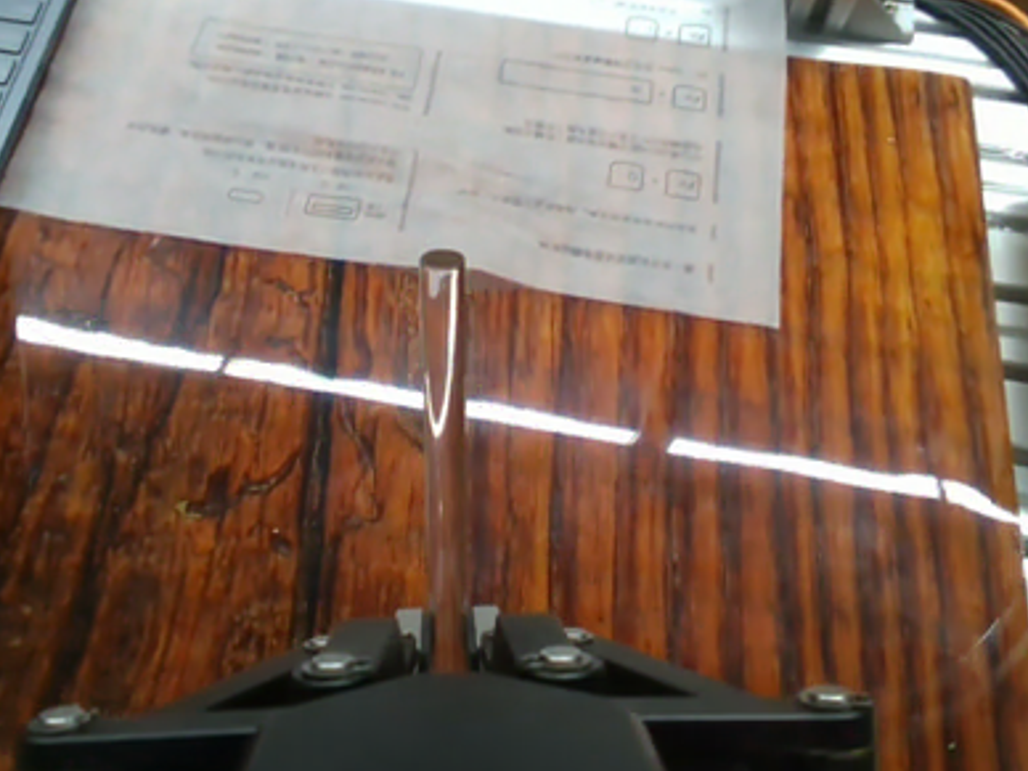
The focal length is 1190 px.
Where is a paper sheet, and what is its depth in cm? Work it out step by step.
Position in the image: (369, 83)
Opposite edges: (67, 38), (781, 131)
Apparent size = √((781 − 67)² + (131 − 38)²) = 720 px
Physical size ≈ 34.3 cm
Distance = focal length × physical size / apparent size = 1190 × 34.3 / 720 = 56.7 cm
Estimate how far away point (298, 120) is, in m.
0.555
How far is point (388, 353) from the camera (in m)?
0.493
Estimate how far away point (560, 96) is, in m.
0.570
